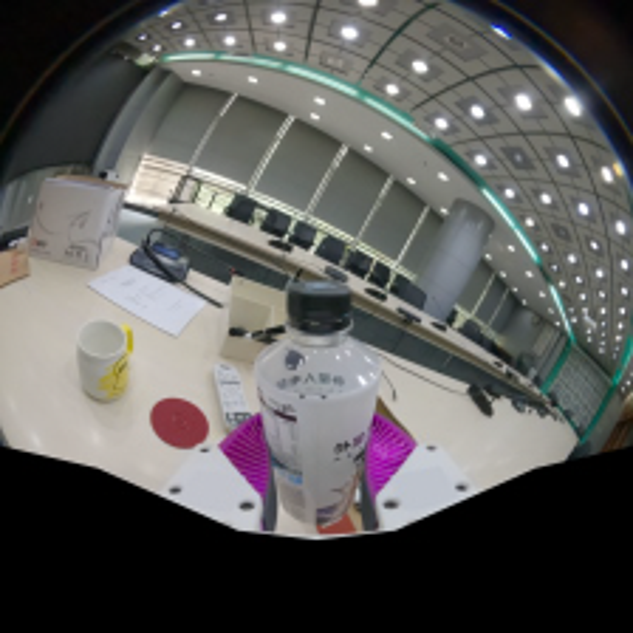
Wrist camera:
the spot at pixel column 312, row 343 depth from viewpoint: 0.09 metres.
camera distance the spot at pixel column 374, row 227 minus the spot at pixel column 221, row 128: 1.95 metres.
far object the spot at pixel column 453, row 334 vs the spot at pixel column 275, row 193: The spot at pixel column 275, row 193.
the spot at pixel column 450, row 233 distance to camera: 4.05 metres.
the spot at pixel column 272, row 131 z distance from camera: 3.92 metres.
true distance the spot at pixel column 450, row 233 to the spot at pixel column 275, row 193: 3.61 metres.
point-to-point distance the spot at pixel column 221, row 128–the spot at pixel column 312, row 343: 5.49 metres.
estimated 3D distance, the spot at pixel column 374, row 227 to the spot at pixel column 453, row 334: 3.65 metres.
